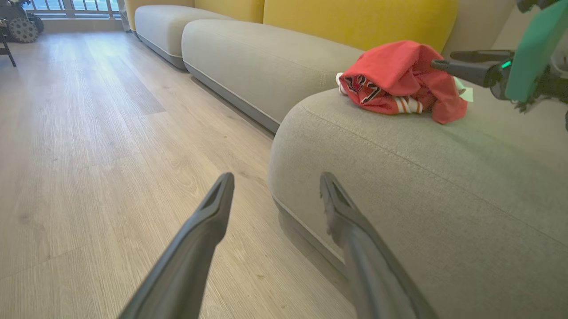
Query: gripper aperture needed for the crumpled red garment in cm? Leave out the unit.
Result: 10.6
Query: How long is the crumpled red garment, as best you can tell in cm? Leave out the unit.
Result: 15.9
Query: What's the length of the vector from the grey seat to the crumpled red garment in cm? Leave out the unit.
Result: 15.0
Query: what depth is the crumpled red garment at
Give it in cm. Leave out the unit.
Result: 31.2
